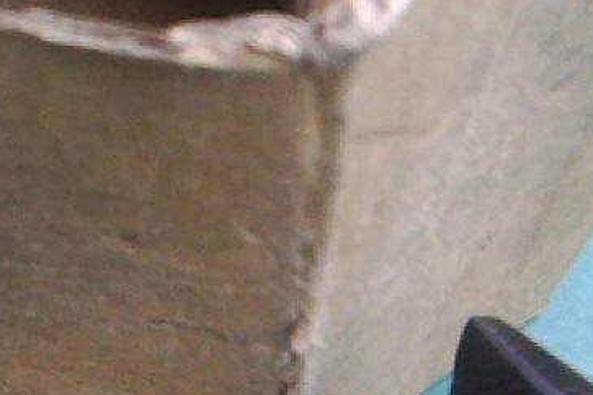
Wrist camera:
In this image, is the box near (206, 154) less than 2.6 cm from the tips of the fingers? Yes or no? No.
